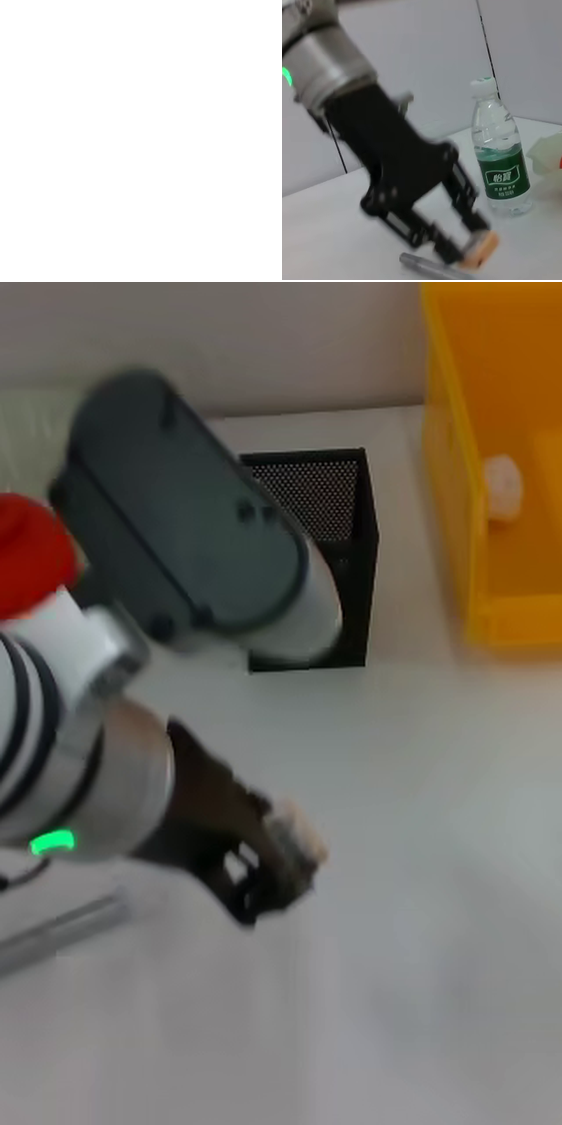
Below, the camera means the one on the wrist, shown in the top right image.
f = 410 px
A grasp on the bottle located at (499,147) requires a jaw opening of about 5.8 cm.
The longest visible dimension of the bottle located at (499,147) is 17.9 cm.
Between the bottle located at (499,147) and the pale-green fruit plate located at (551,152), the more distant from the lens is the pale-green fruit plate.
